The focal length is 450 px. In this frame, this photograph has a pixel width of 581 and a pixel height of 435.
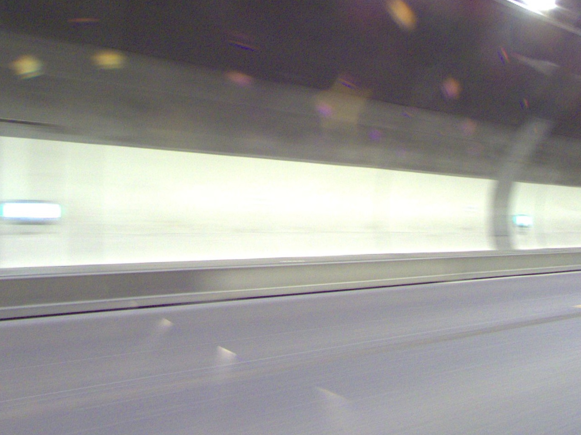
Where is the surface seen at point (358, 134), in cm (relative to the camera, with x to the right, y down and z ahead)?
(226, -263, 1489)

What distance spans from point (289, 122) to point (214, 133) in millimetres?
2316

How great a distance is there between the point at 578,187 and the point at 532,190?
3823 mm

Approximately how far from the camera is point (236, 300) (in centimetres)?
761

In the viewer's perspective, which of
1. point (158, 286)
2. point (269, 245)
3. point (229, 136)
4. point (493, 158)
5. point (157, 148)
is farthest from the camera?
point (493, 158)

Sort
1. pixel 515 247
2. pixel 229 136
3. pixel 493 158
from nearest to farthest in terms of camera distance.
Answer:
pixel 229 136, pixel 493 158, pixel 515 247

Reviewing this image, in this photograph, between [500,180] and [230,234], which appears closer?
[230,234]

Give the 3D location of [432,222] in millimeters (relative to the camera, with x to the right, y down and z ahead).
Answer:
(5623, 180, 17824)

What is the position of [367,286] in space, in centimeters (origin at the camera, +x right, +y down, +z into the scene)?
(154, 134, 904)

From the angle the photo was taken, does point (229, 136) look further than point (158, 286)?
Yes

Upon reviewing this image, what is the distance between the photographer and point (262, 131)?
13283mm

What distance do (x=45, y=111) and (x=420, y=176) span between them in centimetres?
1258

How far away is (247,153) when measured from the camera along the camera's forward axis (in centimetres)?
1338

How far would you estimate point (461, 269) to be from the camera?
10585 millimetres

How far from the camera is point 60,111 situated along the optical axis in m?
10.6

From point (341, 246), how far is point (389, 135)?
4064 mm

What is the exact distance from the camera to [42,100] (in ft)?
34.0

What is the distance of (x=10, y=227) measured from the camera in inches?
417

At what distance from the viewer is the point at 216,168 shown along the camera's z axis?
43.0 feet

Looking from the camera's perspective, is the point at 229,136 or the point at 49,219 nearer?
the point at 49,219

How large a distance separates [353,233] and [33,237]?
9730 mm

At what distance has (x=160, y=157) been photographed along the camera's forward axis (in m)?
12.2

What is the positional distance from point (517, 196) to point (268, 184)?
42.1 feet
